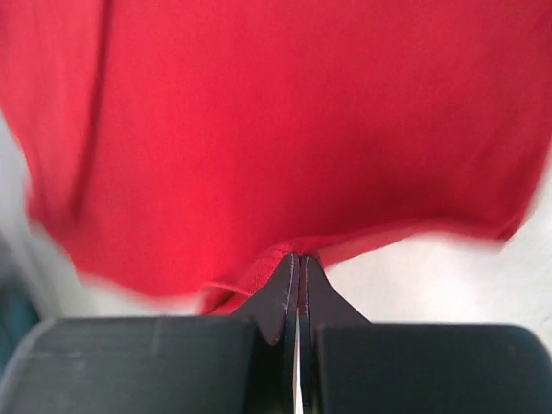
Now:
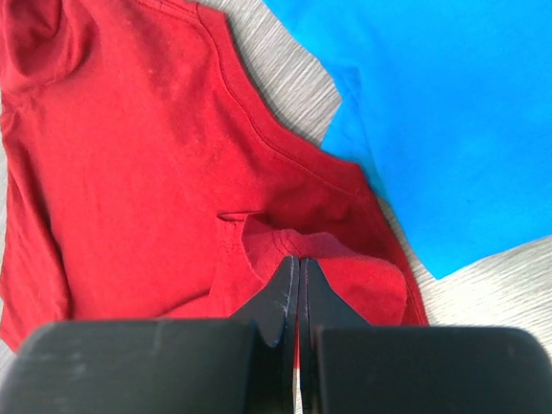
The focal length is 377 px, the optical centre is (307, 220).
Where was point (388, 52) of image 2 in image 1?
out of view
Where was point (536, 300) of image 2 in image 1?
out of view
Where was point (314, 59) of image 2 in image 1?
out of view
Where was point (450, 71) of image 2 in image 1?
out of view
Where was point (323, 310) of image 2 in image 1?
on the gripper
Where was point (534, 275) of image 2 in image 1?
out of view
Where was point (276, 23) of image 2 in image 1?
out of view
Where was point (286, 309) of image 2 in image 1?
on the gripper
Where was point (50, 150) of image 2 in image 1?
out of view
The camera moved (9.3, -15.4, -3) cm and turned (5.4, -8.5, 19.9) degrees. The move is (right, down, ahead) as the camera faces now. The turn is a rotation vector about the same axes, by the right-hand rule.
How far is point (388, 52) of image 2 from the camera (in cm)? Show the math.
Match in image 1: out of view, so can't triangulate
Depth ≈ 18.6 cm
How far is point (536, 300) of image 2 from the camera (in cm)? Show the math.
Match in image 1: out of view, so can't triangulate
Depth ≈ 21.0 cm
